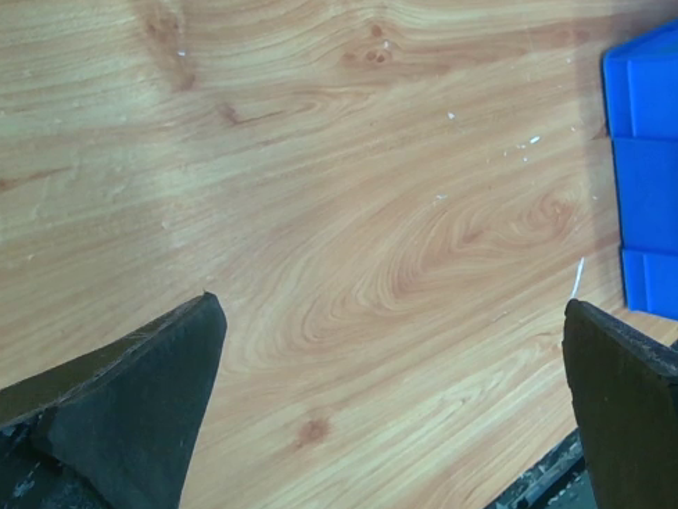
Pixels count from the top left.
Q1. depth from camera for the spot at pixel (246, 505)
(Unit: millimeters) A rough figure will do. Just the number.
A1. 257

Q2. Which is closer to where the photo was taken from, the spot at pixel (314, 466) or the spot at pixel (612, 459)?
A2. spot at pixel (612, 459)

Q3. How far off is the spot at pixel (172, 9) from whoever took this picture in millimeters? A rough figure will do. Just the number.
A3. 204

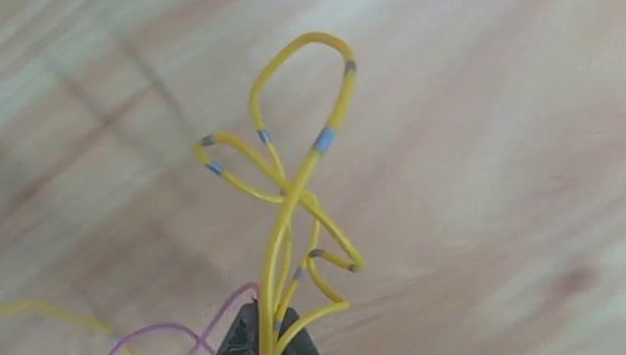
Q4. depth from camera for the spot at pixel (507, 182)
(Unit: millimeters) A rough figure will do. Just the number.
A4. 184

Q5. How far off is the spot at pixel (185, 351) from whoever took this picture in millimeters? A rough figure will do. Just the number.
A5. 169

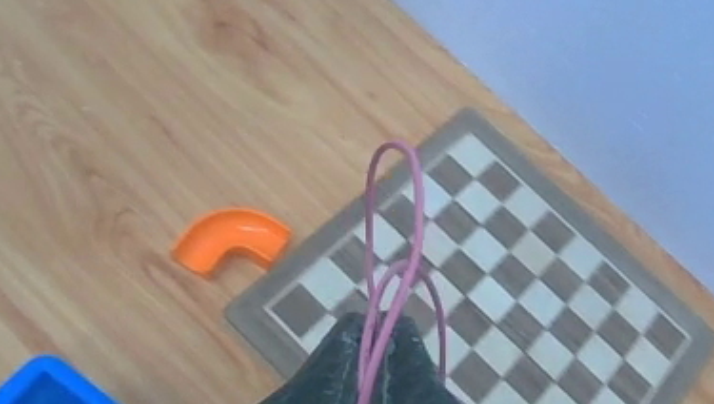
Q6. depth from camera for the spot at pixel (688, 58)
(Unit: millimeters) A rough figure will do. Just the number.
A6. 599

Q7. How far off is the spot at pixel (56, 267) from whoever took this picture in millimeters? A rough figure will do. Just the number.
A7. 579

